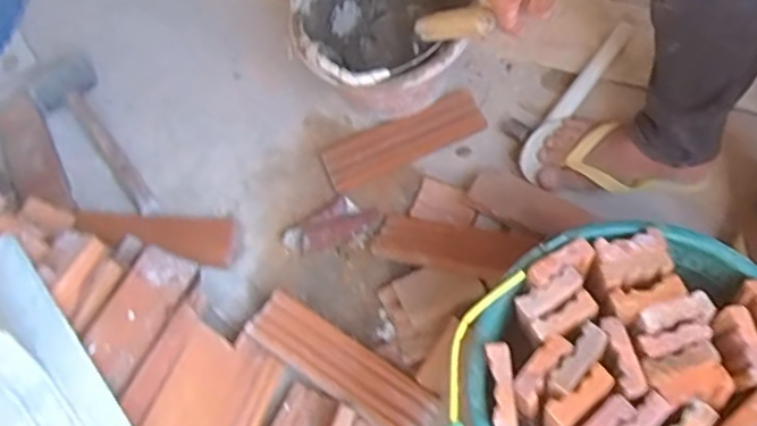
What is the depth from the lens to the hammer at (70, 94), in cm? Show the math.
Edges: (66, 52), (143, 214)
Actual size parallel to the image plane ~ 26.2 cm
Size in pixels = sqrt((143 - 66)**2 + (214 - 52)**2) = 179 px
Focal length ~ 660 px
Distance = focal length * actual size / size in pixels = 660 * 26.2 / 179 = 96.6 cm
